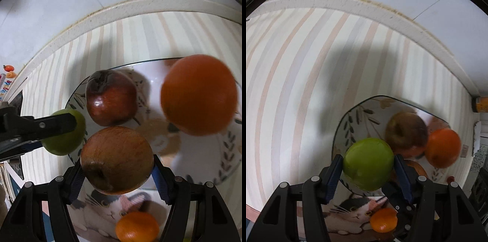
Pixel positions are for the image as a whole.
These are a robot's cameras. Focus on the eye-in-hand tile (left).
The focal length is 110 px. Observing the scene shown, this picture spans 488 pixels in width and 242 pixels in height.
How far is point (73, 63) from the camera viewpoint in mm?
230

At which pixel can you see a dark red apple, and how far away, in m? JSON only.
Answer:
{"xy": [110, 97], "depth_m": 0.103}

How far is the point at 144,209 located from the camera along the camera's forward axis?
138 millimetres

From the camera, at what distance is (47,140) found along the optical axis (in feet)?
0.342

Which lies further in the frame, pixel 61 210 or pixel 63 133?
pixel 63 133

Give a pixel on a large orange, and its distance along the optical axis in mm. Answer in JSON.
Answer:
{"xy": [198, 95], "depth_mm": 64}

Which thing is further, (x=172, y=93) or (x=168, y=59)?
(x=168, y=59)

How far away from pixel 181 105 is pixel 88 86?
86mm

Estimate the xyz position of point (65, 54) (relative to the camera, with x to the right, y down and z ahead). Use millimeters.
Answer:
(-149, -184, 251)

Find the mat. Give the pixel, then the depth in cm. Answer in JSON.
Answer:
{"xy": [108, 210], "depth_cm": 16.0}

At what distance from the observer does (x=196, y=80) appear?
0.210 feet

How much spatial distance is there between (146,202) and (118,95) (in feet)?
0.510

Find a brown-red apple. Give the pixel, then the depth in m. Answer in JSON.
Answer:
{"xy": [116, 160], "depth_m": 0.075}

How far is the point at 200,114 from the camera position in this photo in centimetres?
6.7

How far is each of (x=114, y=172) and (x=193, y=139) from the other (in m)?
0.106

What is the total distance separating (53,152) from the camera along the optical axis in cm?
10.8

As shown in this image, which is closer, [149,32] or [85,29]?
[149,32]

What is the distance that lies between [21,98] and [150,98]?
0.522 metres

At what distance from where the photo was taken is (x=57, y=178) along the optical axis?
0.070m

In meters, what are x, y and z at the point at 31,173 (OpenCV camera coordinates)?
(-0.310, 0.177, 0.279)

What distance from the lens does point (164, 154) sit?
0.133 meters
